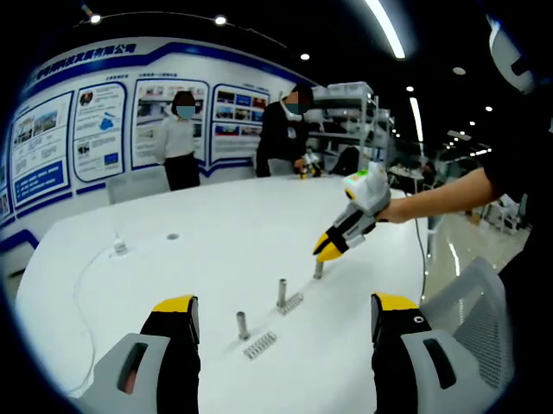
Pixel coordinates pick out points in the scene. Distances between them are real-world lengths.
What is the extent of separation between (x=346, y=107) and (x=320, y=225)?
8.377 feet

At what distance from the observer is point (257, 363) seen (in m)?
0.18

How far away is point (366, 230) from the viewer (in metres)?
0.29

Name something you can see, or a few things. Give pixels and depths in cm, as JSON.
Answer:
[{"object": "table", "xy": [233, 233], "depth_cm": 53.0}]

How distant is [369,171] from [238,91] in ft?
8.34

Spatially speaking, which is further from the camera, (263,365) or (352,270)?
(352,270)

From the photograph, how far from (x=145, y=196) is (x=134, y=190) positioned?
0.09 meters

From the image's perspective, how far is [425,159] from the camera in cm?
315.4

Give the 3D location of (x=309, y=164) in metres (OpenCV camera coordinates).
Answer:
(0.234, -0.393, 1.479)

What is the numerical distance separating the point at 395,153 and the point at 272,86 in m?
3.15

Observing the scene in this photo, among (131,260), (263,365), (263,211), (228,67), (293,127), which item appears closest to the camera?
(263,365)

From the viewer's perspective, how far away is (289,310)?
10.94 inches

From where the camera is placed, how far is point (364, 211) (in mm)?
303

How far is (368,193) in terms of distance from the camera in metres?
0.27

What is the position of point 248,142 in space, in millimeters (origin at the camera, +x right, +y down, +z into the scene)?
(-485, -1003, 2511)

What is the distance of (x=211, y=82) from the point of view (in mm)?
1778

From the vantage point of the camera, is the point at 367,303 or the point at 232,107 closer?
the point at 367,303

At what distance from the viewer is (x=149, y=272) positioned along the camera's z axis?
0.31 metres
